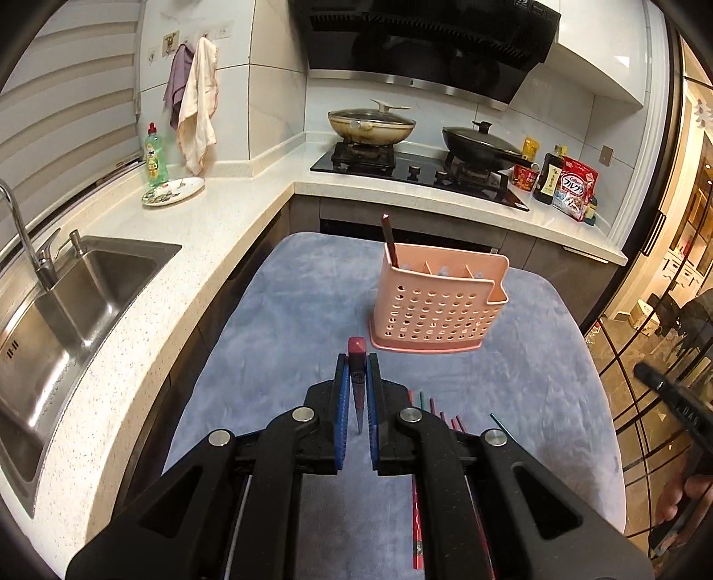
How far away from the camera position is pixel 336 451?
0.065 meters

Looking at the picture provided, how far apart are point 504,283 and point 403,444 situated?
0.594 meters

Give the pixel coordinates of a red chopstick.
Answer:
(357, 357)

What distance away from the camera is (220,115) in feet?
1.996

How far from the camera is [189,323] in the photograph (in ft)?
1.137

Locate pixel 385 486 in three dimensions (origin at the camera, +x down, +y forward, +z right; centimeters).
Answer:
(22.0, 25.0, 3.1)

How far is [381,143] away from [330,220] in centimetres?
33.9

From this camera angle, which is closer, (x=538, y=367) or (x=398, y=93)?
(x=538, y=367)

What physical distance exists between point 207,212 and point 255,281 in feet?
0.799

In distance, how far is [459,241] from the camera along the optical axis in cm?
81.5

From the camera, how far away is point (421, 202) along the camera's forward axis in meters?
0.739

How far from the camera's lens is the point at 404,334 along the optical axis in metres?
0.377

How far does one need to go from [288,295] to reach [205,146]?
0.551m

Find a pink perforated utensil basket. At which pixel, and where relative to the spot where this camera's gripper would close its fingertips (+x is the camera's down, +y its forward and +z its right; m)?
(439, 303), offset (-0.017, 0.206, 0.104)

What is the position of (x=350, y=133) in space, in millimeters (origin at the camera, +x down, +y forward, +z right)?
(-525, 819, -24)

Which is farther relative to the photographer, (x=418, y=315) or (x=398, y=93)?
(x=398, y=93)

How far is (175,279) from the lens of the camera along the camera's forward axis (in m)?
0.378

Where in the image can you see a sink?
[67, 303]

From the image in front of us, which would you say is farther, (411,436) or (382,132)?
(382,132)

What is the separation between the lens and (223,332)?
387 millimetres
